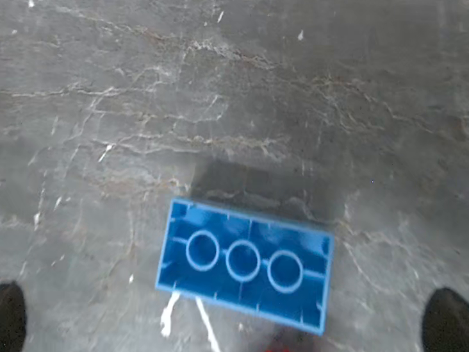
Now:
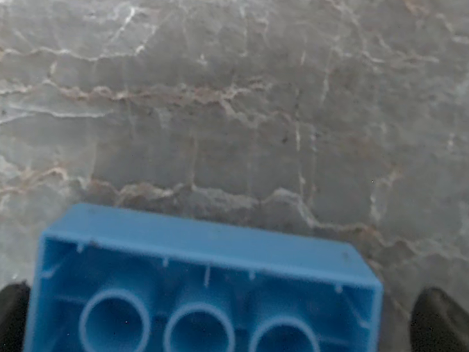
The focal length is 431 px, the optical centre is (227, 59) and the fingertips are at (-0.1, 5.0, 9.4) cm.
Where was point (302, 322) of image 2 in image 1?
[295, 255]
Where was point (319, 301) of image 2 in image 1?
[306, 248]
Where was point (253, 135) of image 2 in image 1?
[278, 166]
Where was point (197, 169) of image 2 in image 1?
[247, 183]
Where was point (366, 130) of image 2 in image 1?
[341, 166]
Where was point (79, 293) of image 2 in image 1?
[186, 234]
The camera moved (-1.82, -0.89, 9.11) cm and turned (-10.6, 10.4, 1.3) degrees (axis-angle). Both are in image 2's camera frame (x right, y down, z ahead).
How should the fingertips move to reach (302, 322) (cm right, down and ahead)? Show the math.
Same point in image 1: (295, 255)
Lens distortion: small
Without the rotation = (295, 255) rotated by (10.6, -10.4, -1.3) degrees = (217, 163)
Shift in y = 163 − 322 = -159 px
Pixels from centre = 163 − 59 = 104 px
Depth = (focal length × move down − pixels from centre × move ahead) ÷ shift = (431 × (-0.89) − 104 × 9.11) ÷ (-159) = (-383.59 − 947.44) ÷ (-159) = -1331.03 ÷ (-159) = 8.4 cm
Right of the camera ≈ 1.5 cm
Down from the camera ≈ 4.8 cm
Offset = (right, down, depth) − fingertips = (1.5, 4.8, 8.4) − (-0.1, 5.0, 9.4) = (1.6, -0.2, -1.0) cm
Between the fingers? yes
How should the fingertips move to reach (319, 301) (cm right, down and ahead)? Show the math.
Same point in image 1: (306, 248)
Lens distortion: small
Without the rotation = (306, 248) rotated by (10.6, -10.4, -1.3) degrees = (227, 156)
Shift in y = 156 − 301 = -145 px
Pixels from centre = 156 − 59 = 97 px
Depth = (focal length × move down − pixels from centre × move ahead) ÷ shift = (431 × (-0.89) − 97 × 9.11) ÷ (-145) = (-383.59 − 883.67) ÷ (-145) = -1267.26 ÷ (-145) = 8.7 cm
Right of the camera ≈ 1.9 cm
Down from the camera ≈ 4.6 cm
Offset = (right, down, depth) − fingertips = (1.9, 4.6, 8.7) − (-0.1, 5.0, 9.4) = (2.0, -0.4, -0.7) cm
Between the fingers? yes
